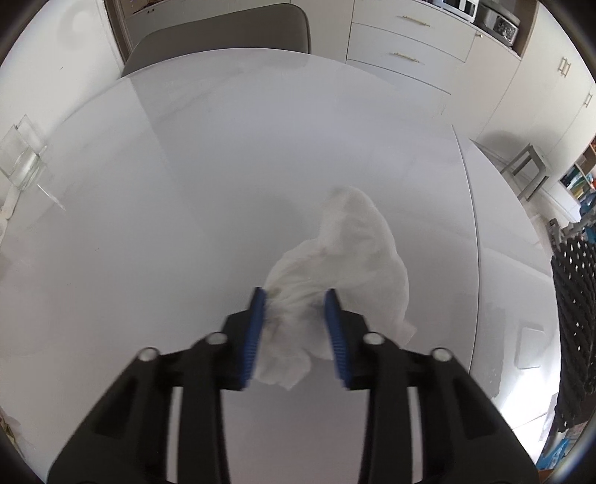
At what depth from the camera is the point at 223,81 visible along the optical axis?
247mm

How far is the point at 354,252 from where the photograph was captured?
4.81 inches

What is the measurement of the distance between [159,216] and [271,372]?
0.14 meters

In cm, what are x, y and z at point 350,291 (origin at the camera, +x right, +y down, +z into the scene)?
(3.0, 2.6, 11.9)

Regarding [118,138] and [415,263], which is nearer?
[415,263]

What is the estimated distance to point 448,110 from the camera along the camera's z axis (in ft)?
4.08

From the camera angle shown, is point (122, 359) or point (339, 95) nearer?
point (122, 359)

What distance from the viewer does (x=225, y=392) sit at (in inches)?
4.29

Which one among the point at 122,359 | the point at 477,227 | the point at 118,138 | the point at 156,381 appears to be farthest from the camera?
the point at 118,138

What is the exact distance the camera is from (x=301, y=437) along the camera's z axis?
0.322 feet

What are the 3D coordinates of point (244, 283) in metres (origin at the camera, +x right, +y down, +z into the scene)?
(-0.030, 0.025, 0.138)

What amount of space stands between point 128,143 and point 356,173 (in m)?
0.26

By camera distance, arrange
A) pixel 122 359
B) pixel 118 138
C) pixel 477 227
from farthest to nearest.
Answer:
1. pixel 118 138
2. pixel 477 227
3. pixel 122 359

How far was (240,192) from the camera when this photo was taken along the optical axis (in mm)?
165

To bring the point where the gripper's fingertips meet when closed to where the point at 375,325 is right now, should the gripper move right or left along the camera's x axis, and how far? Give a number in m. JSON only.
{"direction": "right", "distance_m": 0.046}

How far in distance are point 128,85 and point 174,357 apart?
0.52 metres

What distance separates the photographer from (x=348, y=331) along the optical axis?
83 mm

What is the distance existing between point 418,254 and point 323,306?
0.08 m

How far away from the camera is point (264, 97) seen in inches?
8.78

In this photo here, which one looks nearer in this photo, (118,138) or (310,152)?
(310,152)

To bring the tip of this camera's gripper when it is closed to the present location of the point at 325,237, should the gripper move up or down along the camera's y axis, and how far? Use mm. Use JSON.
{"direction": "up", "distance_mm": 38}

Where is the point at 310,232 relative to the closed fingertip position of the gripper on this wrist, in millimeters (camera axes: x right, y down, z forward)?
(11, -42, 21)

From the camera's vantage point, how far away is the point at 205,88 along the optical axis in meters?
0.24

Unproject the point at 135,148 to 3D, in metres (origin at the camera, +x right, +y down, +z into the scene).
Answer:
(-0.177, -0.106, 0.195)

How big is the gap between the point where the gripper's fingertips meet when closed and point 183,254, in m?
0.08

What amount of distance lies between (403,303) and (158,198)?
0.639 feet

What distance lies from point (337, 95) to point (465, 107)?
69.70 inches
